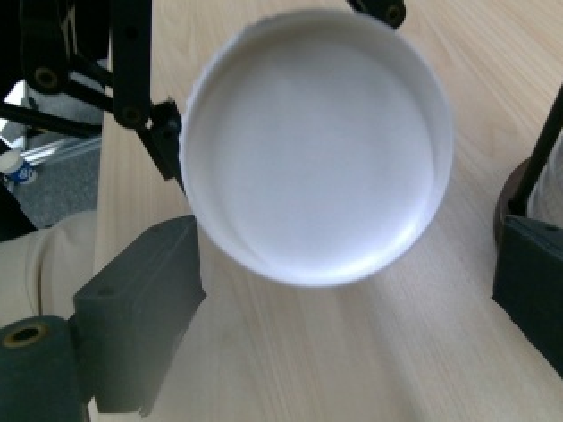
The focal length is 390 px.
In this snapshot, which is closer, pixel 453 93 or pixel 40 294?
pixel 453 93

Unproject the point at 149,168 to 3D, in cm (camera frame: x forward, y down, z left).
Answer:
(26.5, -2.8, 8.7)

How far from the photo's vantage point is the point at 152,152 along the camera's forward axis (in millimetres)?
131

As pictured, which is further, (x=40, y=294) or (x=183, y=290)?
(x=40, y=294)

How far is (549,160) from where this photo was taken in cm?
15.2

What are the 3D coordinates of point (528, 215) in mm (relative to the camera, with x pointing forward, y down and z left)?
(172, 2, -115)

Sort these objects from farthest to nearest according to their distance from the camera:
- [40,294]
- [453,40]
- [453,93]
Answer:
[40,294] > [453,40] > [453,93]

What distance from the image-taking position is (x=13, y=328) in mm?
66

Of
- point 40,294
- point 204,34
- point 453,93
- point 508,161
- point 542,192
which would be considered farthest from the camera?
point 204,34

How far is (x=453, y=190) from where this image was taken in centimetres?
20.6

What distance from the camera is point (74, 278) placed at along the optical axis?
307mm

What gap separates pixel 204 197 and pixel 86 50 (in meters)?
0.054

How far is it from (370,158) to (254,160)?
2.9cm

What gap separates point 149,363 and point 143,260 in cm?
1.9

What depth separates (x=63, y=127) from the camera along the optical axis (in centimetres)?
121.6

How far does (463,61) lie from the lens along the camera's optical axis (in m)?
0.264

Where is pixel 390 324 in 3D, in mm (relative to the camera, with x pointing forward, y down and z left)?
(174, 52, -50)

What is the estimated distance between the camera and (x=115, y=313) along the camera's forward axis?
0.065 metres

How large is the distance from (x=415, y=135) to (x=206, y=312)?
5.61 inches

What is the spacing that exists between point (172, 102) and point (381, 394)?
5.42 inches

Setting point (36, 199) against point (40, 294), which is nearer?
point (40, 294)

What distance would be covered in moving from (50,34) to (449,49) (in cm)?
26.4

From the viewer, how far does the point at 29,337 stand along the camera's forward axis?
6.6cm
